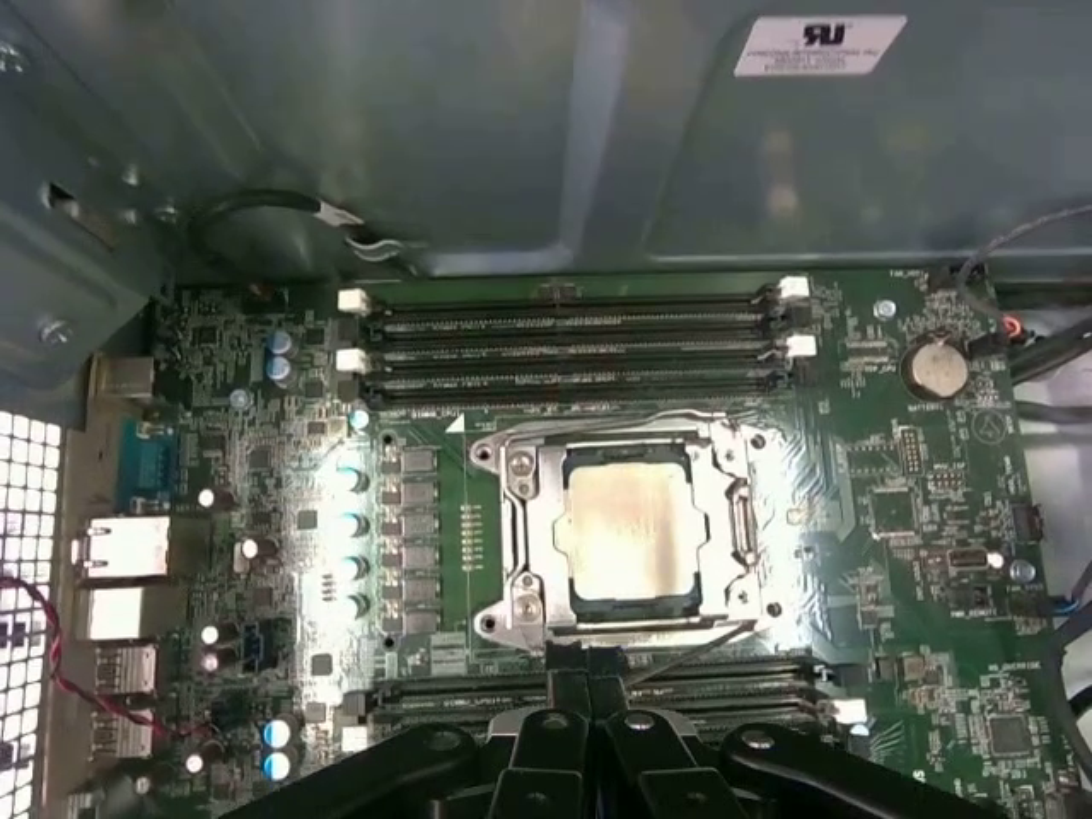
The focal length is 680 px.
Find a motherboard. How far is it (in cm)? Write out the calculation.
Location: (406, 485)
Edge pixels: (94, 560), (1041, 542)
Apparent span = sqrt((1041 - 94)^2 + (560 - 542)^2) = 947 px
True span ≈ 30.4 cm
Depth = focal length * true span / apparent span = 680 * 30.4 / 947 = 21.8 cm
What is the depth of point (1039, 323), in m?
0.263
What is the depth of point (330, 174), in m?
0.183
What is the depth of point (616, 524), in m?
0.221
